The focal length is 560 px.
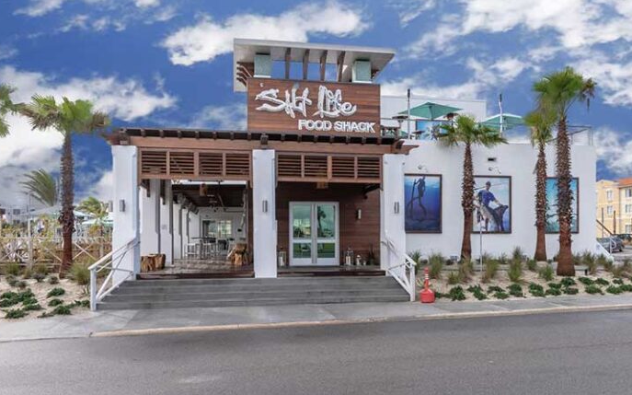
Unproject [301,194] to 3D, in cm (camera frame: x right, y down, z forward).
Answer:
(-52, -10, 1981)

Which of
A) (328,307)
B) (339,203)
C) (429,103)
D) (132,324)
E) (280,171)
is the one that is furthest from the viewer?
(429,103)

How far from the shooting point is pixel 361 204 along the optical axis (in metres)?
20.1

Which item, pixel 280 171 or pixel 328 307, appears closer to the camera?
pixel 328 307

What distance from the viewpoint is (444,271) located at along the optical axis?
18.2 meters

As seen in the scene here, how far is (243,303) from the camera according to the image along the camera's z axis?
14.2m

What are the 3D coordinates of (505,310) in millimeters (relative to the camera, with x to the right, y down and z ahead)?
(4554, 2719, 13321)

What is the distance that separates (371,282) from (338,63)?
8.15 metres

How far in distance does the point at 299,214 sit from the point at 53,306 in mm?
8658

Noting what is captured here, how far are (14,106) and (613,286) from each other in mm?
19235

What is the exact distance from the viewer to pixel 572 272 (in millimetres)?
17720

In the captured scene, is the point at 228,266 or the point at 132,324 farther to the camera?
the point at 228,266

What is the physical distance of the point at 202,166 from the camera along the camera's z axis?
52.2 feet

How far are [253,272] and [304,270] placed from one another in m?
2.12

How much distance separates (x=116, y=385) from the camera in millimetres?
7035

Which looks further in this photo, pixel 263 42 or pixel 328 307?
pixel 263 42

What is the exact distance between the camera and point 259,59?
62.3ft

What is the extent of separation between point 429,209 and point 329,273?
6.81 meters

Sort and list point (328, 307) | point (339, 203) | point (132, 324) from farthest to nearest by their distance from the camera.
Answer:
point (339, 203)
point (328, 307)
point (132, 324)

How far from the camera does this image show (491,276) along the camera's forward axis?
16906mm

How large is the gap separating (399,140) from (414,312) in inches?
225

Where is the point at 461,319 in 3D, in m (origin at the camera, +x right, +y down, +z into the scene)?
(3.26, 2.72, 12.44)

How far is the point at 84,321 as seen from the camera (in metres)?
12.1
